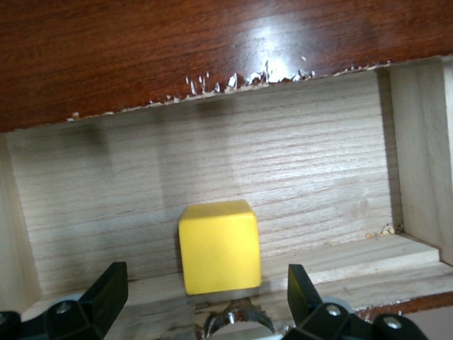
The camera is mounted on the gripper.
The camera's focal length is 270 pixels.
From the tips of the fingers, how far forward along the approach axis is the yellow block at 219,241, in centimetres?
1.5 cm.
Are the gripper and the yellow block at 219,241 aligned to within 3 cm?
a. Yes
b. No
a
